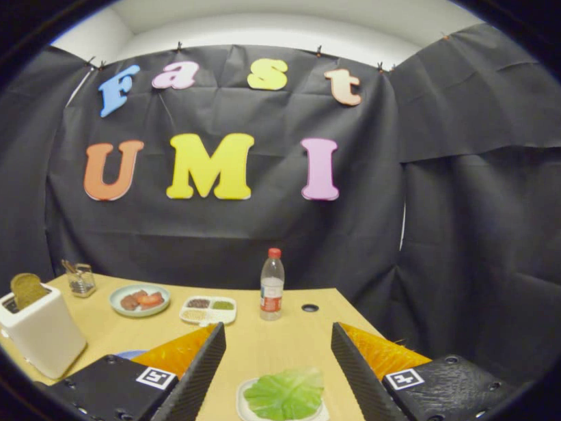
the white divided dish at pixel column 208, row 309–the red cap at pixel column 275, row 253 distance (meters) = 0.276
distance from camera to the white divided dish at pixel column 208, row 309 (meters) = 0.546
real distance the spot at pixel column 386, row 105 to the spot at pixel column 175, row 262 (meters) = 1.317
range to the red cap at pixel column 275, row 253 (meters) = 0.558
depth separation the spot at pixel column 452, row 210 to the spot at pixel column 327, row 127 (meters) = 0.283
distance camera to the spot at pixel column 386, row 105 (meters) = 0.923
